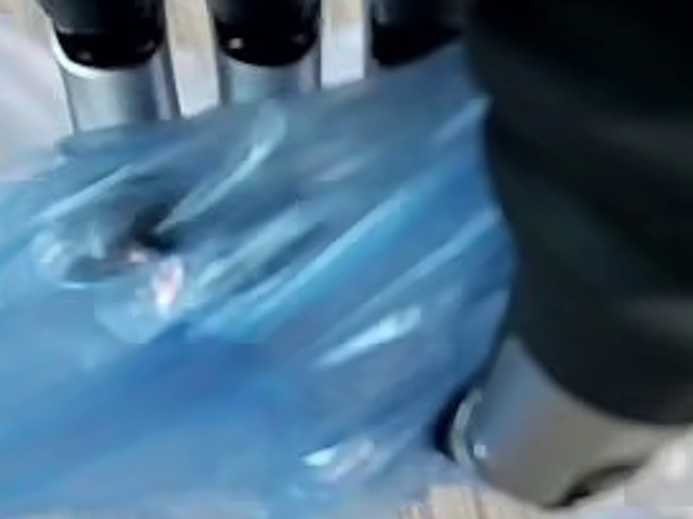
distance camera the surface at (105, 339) 12 centimeters.
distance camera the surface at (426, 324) 12 centimeters.
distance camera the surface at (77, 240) 12 centimeters.
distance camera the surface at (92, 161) 12 centimeters.
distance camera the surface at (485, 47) 7 centimeters.
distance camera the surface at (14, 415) 12 centimeters.
